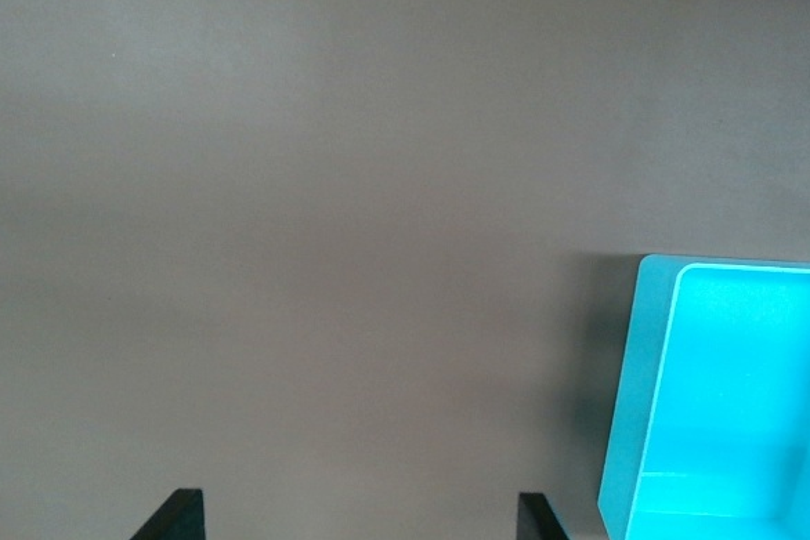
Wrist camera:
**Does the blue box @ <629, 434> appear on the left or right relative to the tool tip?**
right

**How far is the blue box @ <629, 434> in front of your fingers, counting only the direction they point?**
358 mm

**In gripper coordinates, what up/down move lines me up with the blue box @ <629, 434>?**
107 mm down

